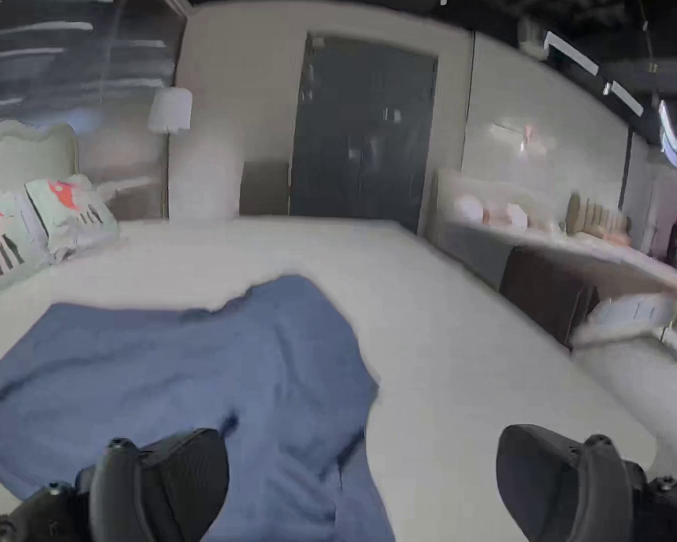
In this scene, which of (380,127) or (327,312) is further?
(380,127)

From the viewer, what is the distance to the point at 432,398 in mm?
309

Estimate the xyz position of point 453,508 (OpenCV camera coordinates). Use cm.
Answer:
(9.4, 20.3, 17.1)

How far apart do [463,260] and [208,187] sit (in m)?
2.622

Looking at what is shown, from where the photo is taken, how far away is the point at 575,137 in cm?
286.5

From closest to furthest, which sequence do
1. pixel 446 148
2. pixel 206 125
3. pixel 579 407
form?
pixel 579 407, pixel 206 125, pixel 446 148

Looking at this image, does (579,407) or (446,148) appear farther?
(446,148)

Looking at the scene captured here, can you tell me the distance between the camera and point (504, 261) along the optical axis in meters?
1.748

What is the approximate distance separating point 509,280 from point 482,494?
180.0 cm

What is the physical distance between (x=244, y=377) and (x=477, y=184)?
3229 mm

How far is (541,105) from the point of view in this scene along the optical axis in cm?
270.6

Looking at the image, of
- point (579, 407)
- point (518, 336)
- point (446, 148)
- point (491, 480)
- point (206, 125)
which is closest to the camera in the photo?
point (491, 480)

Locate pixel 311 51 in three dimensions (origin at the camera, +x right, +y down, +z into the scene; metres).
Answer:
(-0.346, -2.301, 2.416)

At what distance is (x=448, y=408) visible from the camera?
291 millimetres

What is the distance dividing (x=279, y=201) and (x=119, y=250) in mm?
1430

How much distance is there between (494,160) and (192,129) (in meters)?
3.429

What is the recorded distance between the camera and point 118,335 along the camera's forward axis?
0.372 meters

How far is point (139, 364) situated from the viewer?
0.318 metres

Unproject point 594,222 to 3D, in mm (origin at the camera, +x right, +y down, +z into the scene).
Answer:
(3989, -884, 3204)

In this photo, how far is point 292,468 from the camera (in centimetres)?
20.4

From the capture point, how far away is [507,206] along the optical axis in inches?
105.77

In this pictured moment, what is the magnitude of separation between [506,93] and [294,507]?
4025mm

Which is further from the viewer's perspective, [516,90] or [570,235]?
[570,235]
